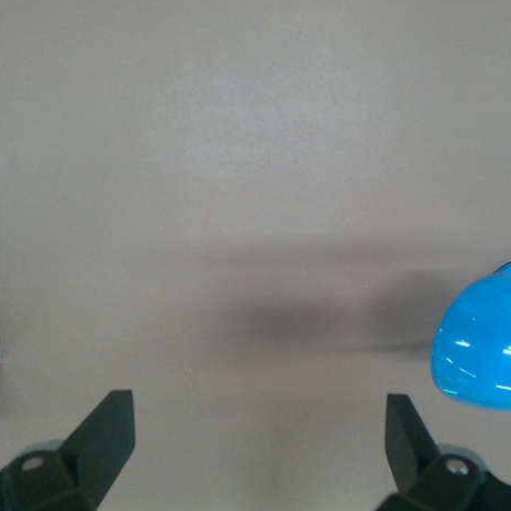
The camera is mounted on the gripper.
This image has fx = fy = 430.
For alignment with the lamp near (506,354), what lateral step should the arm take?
That's 7 in to the right.
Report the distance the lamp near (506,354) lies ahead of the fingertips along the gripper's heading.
5 in from the fingertips.
